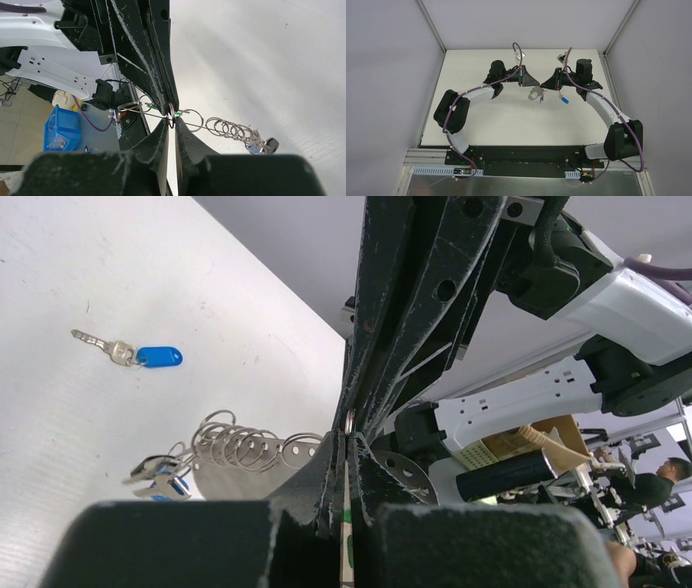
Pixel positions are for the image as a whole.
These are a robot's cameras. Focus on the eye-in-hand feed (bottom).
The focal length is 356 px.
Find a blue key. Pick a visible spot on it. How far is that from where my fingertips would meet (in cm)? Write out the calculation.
Where the fingertips would meet: at (346, 438), depth: about 14.9 cm
Blue key: at (156, 355), depth: about 36.0 cm
Forward = object depth - fingertip depth = 36.0 - 14.9 = 21.1 cm
Right of the fingertips: about -19.7 cm
Down from the fingertips: about -5.9 cm
Distance = sqrt(forward^2 + right^2 + down^2) = sqrt(21.1^2 + (-19.7)^2 + (-5.9)^2) = 29.5 cm
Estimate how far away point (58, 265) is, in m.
0.33
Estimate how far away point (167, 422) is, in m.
0.35
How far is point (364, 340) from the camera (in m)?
0.16
